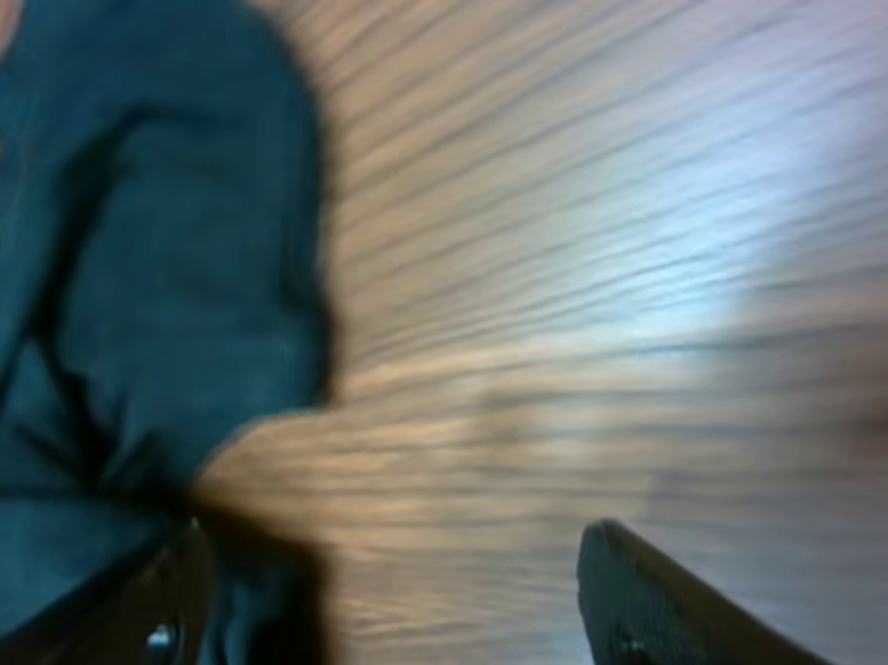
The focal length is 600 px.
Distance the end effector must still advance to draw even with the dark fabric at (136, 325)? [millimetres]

131 mm in the pointing direction.

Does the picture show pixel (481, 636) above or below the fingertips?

In the picture, pixel (481, 636) is below the fingertips.

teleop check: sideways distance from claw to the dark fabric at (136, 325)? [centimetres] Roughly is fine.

About 10 cm to the left, I think.

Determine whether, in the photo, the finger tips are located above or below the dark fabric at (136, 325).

The finger tips appear below the dark fabric at (136, 325) in the photo.

